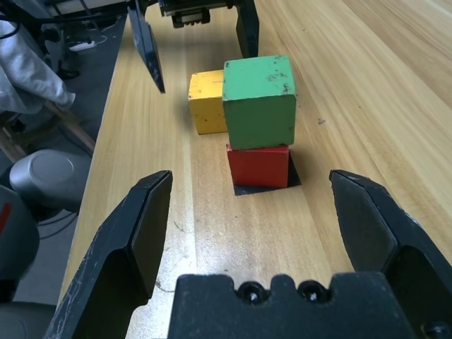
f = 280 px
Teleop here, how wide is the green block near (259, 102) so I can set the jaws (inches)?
1.5 in
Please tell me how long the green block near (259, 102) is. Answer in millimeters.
55 mm
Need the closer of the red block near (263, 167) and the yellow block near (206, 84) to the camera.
the red block
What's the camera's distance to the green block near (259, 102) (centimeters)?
15.1 cm
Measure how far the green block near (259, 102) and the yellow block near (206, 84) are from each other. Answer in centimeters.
9.5 cm
